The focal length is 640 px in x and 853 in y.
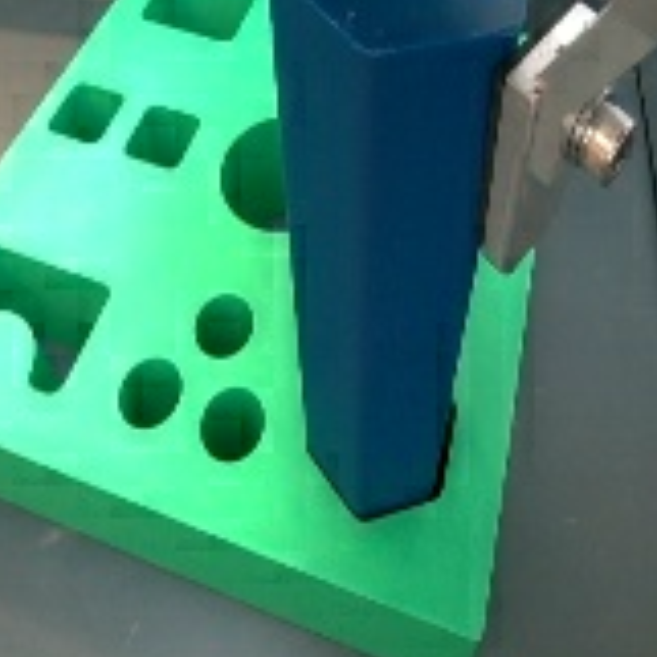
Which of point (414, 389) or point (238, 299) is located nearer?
point (414, 389)

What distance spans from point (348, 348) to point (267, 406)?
7.4 centimetres

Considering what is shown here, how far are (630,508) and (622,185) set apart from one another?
0.143 meters

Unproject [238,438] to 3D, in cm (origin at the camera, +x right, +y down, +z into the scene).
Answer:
(-3.4, 3.1, 25.1)

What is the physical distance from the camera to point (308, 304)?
0.171 m

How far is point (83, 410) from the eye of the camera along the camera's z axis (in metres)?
0.233

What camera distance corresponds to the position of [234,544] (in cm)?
21.2

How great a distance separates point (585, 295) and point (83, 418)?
0.226 m

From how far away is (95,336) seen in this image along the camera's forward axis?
0.806ft

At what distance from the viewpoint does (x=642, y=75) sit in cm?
36.7

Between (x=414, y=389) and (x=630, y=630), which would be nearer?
(x=414, y=389)

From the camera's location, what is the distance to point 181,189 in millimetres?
276

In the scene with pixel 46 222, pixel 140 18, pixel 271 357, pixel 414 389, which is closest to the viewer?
pixel 414 389

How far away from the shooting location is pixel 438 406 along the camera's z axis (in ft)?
0.608

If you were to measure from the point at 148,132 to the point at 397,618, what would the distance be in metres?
0.200

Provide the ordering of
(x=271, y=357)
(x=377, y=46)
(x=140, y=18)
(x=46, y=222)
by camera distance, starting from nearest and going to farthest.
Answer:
1. (x=377, y=46)
2. (x=271, y=357)
3. (x=46, y=222)
4. (x=140, y=18)

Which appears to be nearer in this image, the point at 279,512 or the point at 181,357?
the point at 279,512

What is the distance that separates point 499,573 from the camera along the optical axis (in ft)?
0.822

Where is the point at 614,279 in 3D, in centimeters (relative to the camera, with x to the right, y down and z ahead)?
(14.4, -1.8, 30.8)

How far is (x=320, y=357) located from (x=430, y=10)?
86mm

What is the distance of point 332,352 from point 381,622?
79 millimetres

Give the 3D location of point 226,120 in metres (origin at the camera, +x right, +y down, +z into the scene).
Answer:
(-0.047, -0.072, 0.294)

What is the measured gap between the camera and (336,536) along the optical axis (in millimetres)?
209
